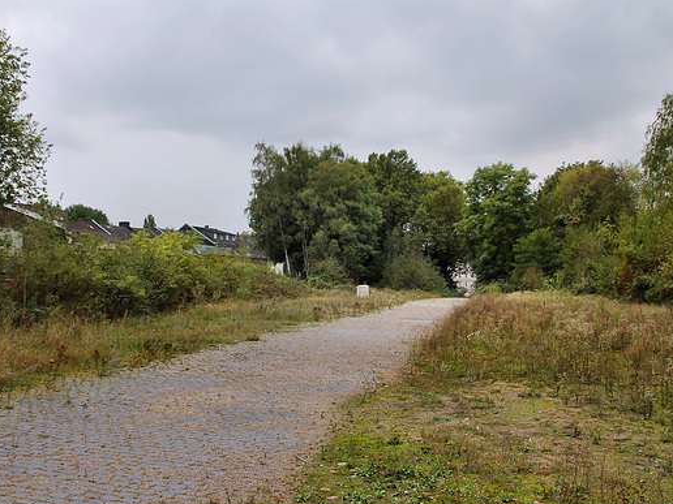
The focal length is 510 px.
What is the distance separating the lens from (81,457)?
4.44 m

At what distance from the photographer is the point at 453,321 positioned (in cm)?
1527

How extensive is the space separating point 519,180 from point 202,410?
153 feet

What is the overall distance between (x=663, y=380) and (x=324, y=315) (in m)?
14.5

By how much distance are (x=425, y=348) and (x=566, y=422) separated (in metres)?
5.60

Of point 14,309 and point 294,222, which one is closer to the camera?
point 14,309

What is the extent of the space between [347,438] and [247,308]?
15.2 meters

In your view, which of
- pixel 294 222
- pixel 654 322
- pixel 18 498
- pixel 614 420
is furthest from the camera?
pixel 294 222

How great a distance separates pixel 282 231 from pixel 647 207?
1196 inches

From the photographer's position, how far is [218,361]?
10.3 m

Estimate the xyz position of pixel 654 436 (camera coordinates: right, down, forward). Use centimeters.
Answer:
(309, 181, 520)

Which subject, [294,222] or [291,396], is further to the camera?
[294,222]

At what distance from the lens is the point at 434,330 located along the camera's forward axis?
14026 mm

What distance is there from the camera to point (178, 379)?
827cm

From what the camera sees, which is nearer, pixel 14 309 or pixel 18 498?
pixel 18 498

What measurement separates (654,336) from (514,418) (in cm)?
620

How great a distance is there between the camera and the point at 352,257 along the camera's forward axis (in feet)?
160

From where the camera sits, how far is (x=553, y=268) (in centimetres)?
4345

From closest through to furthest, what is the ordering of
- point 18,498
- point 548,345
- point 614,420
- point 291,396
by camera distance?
1. point 18,498
2. point 614,420
3. point 291,396
4. point 548,345

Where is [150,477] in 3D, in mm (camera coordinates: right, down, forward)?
(-1490, 1806, 4039)

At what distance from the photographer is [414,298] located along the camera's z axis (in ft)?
132

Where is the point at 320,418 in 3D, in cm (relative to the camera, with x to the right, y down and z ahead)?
(-20, 199, 615)

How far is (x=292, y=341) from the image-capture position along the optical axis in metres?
13.5
